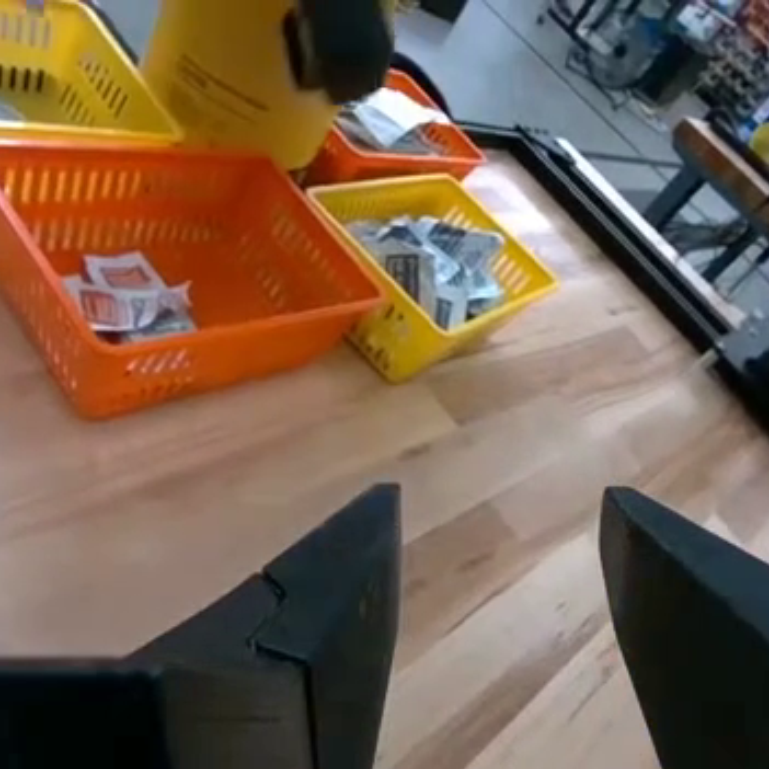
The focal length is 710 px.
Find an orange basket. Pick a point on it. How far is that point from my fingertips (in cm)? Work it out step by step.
Where the fingertips would meet: pixel (499, 524), depth ≈ 11.0 cm
Orange basket: pixel (202, 209), depth ≈ 37.0 cm
Forward = object depth − fingertip depth = 37.0 − 11.0 = 26.0 cm
Right of the fingertips ≈ -13.1 cm
Down from the fingertips ≈ -11.9 cm
Straight-line distance = √(forward² + right² + down²) = √(26.0² + (-13.1)² + (-11.9)²) = 31.5 cm
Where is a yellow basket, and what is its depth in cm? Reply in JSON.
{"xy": [42, 58], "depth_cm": 37.6}
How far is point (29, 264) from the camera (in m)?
0.25
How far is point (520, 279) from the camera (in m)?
0.48
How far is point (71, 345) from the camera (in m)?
0.25
